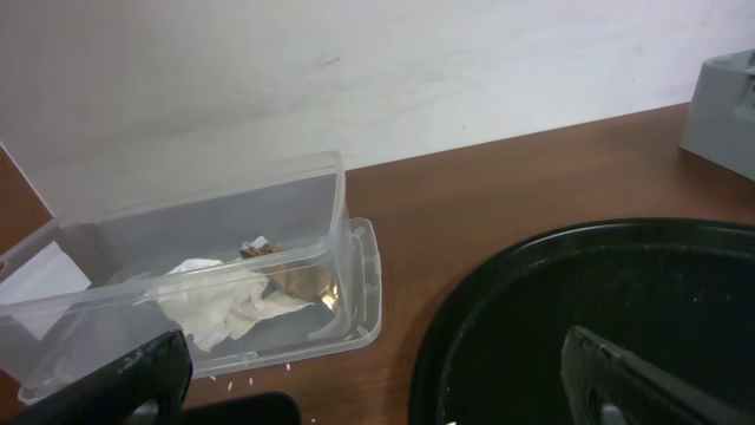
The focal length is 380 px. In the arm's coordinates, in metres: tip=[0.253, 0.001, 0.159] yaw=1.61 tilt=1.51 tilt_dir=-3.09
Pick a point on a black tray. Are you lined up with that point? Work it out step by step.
Black tray: at (645, 279)
Going straight down, the gripper lands: below the picture
Error right in the picture ≈ 0.194 m
Error up in the picture ≈ 0.183 m
Picture right, in the arm's axes = (cos(yaw), sin(yaw)) = (cos(1.61), sin(1.61)) = (-0.039, 0.999)
Picture up, in the arm's axes = (-sin(yaw), cos(yaw)) = (-0.999, -0.039)
Move = error right · picture right + error up · picture up = 0.194 · (-0.039, 0.999) + 0.183 · (-0.999, -0.039) = (-0.190, 0.187) m
New position = tip + move = (0.253, 0.001) + (-0.190, 0.187) = (0.063, 0.188) m
Distance to move = √((-0.190)² + 0.187²) = 0.267 m
Lined up (within 0.02 m)? 0.267 ≥ 0.02, so no
